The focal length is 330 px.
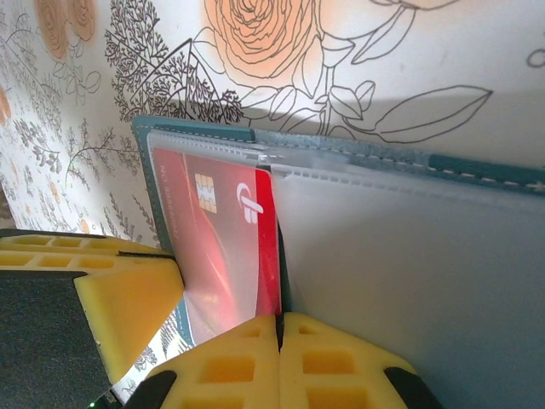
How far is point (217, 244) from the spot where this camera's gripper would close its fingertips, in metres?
0.032

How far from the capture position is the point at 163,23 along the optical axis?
0.105 metres

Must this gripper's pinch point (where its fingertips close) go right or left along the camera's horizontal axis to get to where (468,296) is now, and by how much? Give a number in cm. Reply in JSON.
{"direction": "right", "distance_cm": 3.5}

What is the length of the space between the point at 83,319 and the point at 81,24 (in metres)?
0.126

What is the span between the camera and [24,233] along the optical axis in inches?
5.00

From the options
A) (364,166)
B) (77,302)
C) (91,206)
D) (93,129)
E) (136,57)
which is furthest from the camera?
(91,206)

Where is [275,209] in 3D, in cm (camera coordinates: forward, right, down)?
(8.4, 0.0, 0.1)

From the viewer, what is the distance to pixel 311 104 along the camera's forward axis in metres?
0.076

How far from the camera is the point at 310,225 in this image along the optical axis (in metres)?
0.079

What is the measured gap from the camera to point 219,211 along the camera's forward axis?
0.100 m

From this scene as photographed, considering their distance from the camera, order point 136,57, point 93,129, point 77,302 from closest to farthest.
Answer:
point 77,302
point 136,57
point 93,129

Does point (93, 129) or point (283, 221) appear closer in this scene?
point (283, 221)

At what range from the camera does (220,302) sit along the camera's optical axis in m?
0.115

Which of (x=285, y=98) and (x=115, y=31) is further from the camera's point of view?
(x=115, y=31)

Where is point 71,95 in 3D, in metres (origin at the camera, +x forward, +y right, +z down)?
(0.175, -0.108, -0.058)

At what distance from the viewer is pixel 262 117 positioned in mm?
87

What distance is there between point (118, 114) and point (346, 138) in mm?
113

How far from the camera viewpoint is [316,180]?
0.075m

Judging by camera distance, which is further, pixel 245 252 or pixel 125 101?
pixel 125 101

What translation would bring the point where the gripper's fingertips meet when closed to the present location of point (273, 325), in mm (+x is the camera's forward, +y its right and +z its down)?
(-12, -1, -6)

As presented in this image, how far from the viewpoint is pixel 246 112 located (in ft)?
0.299

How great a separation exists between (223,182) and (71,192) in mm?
188

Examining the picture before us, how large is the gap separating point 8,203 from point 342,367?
1.933 feet

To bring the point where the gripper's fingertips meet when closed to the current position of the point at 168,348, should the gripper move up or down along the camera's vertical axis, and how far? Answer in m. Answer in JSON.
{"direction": "down", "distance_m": 0.047}

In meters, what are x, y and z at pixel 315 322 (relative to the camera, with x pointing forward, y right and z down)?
(0.083, 0.010, 0.029)

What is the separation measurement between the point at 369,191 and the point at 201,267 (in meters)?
0.071

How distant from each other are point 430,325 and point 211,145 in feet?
0.230
